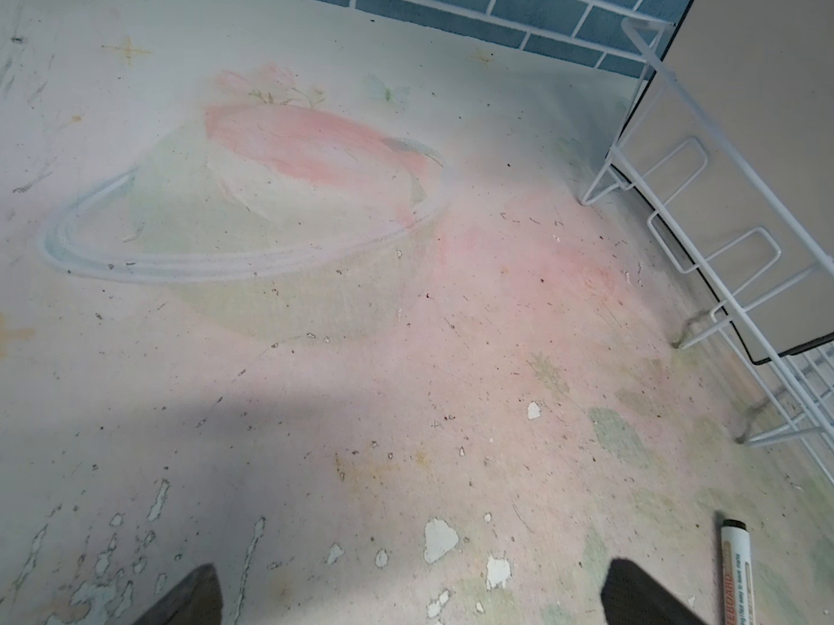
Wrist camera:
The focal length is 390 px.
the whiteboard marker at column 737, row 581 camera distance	24.0cm
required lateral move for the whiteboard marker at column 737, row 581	right
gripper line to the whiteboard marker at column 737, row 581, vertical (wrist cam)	down 13.7cm
